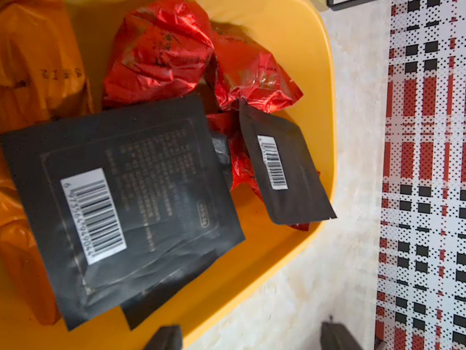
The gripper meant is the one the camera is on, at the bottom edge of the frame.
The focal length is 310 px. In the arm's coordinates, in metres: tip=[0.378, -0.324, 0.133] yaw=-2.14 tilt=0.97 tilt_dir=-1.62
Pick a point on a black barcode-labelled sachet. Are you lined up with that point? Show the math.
Black barcode-labelled sachet: at (86, 187)
Spot straight below the gripper: (125, 281)
Error right in the picture ~ -0.014 m
Error up in the picture ~ 0.041 m
Picture right, in the arm's axes = (cos(yaw), sin(yaw)) = (cos(-2.14), sin(-2.14)) = (-0.539, -0.842)
Picture up, in the arm's axes = (-sin(yaw), cos(yaw)) = (0.842, -0.539)
Move = error right * picture right + error up * picture up = -0.014 * (-0.539, -0.842) + 0.041 * (0.842, -0.539) = (0.042, -0.010) m
Goal = tip + move = (0.378, -0.324) + (0.042, -0.010) = (0.420, -0.334) m
Length of the move = sqrt(0.042**2 + (-0.010)**2) = 0.043 m
Lined up (within 0.02 m)? 0.043 >= 0.02, so no
